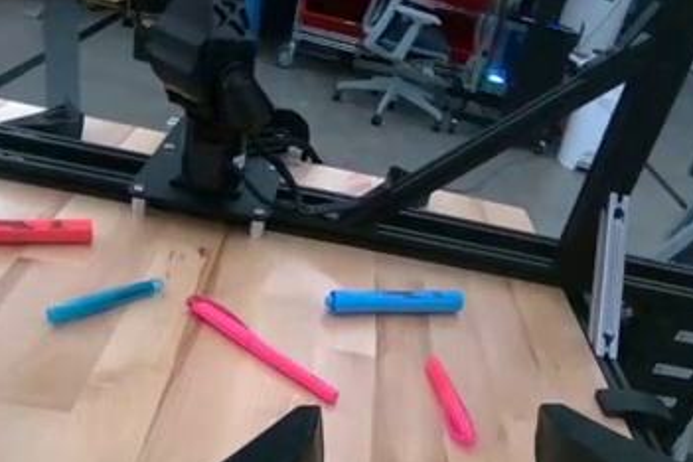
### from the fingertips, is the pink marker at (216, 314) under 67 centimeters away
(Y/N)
Y

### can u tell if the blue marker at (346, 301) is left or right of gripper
left

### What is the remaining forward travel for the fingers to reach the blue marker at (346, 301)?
39 centimeters

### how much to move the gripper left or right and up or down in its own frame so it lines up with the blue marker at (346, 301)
left 4 centimeters, then down 10 centimeters

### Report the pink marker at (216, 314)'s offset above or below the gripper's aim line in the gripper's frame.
down 9 centimeters

